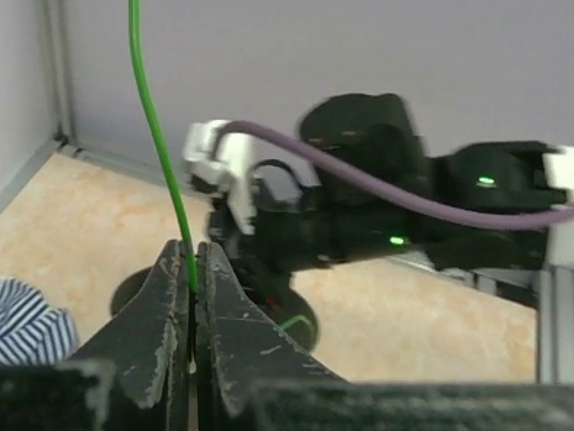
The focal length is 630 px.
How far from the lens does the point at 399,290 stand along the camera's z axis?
851 millimetres

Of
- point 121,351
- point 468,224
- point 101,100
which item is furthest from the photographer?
point 101,100

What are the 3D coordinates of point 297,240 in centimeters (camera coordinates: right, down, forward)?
(0.5, 1.7, 46.2)

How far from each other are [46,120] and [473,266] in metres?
0.731

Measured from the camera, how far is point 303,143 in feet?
1.382

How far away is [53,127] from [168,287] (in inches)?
36.84

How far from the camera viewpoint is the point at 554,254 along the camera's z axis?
0.416 meters

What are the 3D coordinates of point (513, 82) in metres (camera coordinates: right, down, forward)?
(0.254, -0.153, 0.754)

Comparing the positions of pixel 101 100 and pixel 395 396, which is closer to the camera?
pixel 395 396

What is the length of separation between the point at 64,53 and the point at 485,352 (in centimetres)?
69.1

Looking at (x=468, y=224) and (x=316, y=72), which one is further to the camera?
(x=316, y=72)

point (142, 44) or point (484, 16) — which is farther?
point (142, 44)

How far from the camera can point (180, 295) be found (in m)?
0.107

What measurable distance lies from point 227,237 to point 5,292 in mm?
387

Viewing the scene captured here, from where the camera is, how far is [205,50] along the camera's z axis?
82.6cm

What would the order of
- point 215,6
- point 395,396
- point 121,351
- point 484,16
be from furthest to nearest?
point 215,6 > point 484,16 > point 121,351 > point 395,396

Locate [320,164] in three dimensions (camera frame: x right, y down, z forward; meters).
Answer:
(0.020, -0.033, 0.411)

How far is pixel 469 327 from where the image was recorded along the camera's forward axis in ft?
2.711

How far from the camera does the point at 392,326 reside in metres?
0.809

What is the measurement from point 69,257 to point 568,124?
627 mm

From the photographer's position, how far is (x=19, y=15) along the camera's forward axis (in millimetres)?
784

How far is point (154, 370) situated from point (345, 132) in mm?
340

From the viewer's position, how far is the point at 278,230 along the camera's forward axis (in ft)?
1.509
